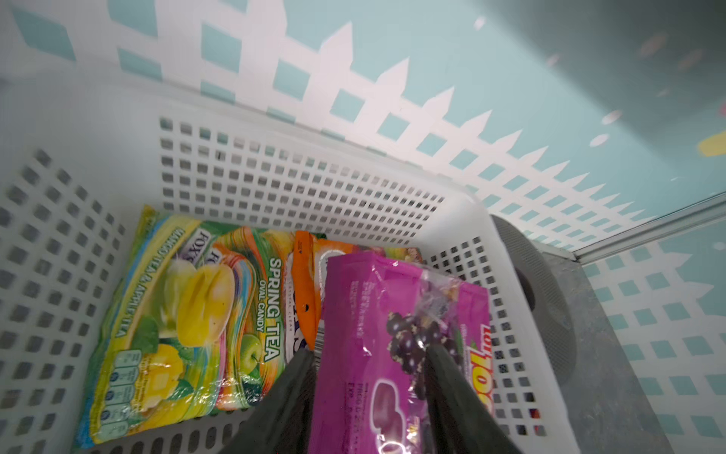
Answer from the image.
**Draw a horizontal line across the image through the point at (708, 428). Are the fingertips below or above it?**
In the image, the fingertips are above the point at (708, 428).

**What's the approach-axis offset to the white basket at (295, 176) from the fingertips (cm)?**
14.5 cm forward.

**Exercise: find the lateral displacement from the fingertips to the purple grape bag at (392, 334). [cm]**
For the purple grape bag at (392, 334): 1.8 cm right.

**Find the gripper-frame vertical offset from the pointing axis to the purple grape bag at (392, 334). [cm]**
The up/down move of the end effector in its own frame that lines it up with the purple grape bag at (392, 334) is 5.7 cm down.

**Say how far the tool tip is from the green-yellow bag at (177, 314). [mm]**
About 143 mm from the green-yellow bag at (177, 314).

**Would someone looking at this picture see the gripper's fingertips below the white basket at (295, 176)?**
Yes.

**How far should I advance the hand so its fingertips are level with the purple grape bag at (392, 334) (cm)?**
6.1 cm forward.

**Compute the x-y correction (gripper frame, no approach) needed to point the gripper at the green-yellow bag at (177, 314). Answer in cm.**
To line the gripper up with the green-yellow bag at (177, 314) in its own frame, it should move 12.4 cm left and 3.9 cm down.

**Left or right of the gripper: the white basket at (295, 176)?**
Left, as far as I can tell.

